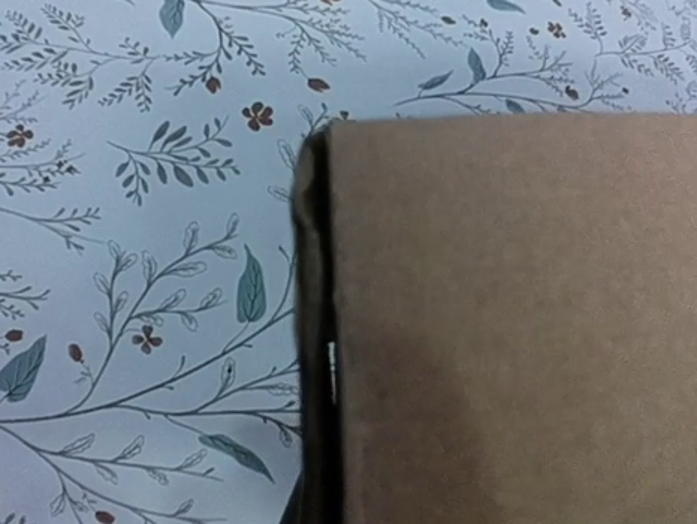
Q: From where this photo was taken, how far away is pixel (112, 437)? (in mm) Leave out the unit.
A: 190
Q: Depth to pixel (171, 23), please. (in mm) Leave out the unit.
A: 260
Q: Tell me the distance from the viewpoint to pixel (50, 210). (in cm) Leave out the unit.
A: 21.3
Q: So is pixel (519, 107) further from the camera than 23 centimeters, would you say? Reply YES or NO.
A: YES
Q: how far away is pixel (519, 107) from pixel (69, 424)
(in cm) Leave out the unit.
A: 29.8
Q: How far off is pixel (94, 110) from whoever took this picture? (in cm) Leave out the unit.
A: 23.4
